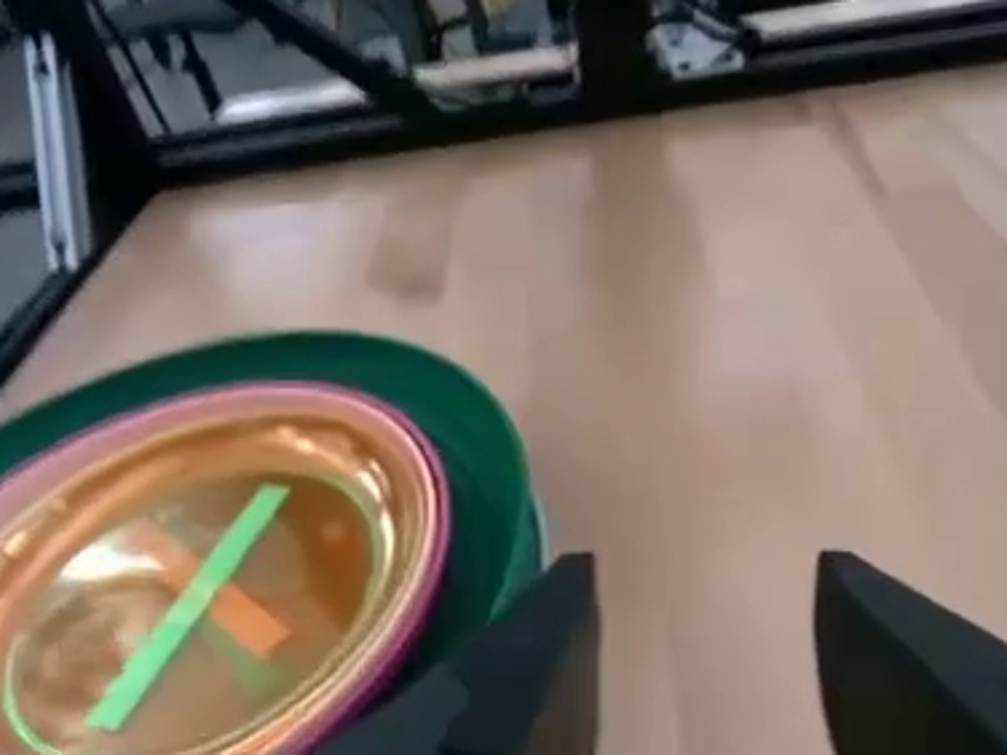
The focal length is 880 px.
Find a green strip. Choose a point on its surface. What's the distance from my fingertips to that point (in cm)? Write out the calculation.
Where the fingertips would meet: pixel (700, 607), depth ≈ 10.9 cm
Green strip: pixel (127, 689), depth ≈ 25.5 cm
Forward = object depth - fingertip depth = 25.5 - 10.9 = 14.6 cm
Right of the fingertips ≈ -15.4 cm
Down from the fingertips ≈ 4.9 cm
Total distance = √(forward² + right² + down²) = √(14.6² + (-15.4)² + 4.9²) = 21.8 cm
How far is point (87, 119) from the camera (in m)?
0.572
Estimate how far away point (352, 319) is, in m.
0.447
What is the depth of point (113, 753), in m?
0.238
